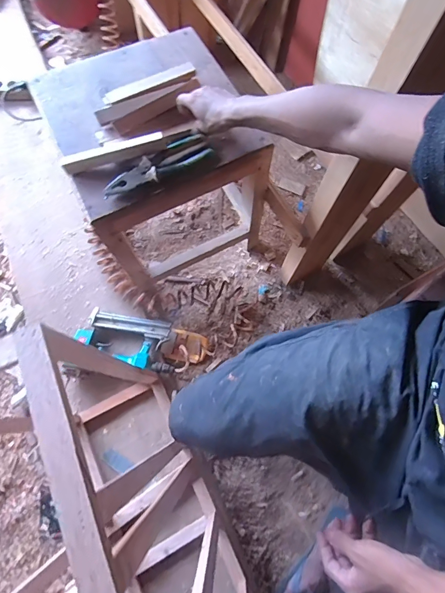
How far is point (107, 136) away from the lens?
2.085 ft

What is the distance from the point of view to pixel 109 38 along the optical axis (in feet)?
3.897

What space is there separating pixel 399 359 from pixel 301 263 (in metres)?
0.490

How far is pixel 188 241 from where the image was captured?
1.156 metres

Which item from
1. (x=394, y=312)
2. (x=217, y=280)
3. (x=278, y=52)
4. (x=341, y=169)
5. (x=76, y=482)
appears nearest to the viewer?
(x=76, y=482)

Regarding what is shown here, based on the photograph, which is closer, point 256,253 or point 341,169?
point 341,169

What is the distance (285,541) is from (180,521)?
25.7cm

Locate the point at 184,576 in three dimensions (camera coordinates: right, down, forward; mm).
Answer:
(-72, 588, 936)

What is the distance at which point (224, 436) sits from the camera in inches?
21.53

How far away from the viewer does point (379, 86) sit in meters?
0.393

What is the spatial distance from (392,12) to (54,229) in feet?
3.383

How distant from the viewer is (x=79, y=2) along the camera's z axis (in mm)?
1140

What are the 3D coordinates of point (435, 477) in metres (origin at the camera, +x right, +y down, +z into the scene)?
(0.240, 0.198, 0.441)

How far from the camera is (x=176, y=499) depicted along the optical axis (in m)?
0.951

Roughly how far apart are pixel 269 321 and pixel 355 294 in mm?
261

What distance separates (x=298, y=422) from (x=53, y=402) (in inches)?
11.15

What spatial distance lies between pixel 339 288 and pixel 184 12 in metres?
1.002

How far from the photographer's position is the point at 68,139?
0.654 metres

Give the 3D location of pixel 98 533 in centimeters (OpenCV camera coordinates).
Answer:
(-9.1, 17.4, 33.0)

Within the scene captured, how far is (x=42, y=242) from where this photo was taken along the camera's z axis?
1.114 meters

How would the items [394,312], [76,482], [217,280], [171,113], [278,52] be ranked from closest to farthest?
[76,482]
[394,312]
[171,113]
[217,280]
[278,52]

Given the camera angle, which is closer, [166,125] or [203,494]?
[166,125]
